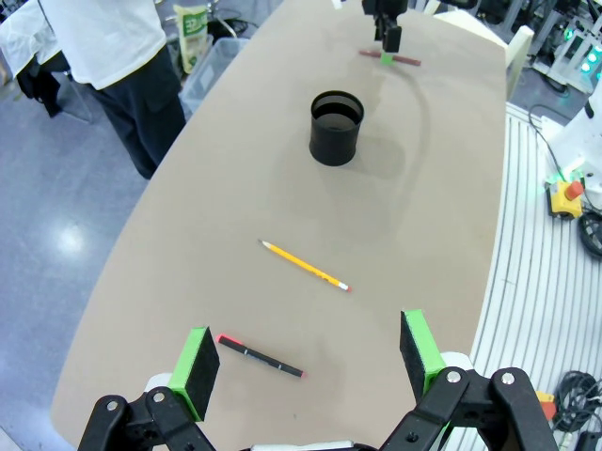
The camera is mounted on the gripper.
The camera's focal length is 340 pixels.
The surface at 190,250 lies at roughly 0.523 meters from the camera.
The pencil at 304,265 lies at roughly 0.510 meters from the camera.
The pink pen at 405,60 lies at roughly 0.672 meters from the camera.
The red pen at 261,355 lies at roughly 0.457 meters from the camera.
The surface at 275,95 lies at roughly 0.633 meters from the camera.
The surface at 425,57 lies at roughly 0.682 meters from the camera.
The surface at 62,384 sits 0.437 meters from the camera.
